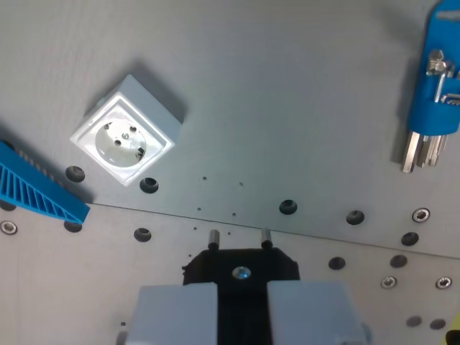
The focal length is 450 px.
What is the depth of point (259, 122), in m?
0.395
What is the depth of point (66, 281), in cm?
47.8
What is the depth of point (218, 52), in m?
0.366
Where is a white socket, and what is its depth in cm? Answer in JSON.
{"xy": [130, 129], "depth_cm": 36.4}
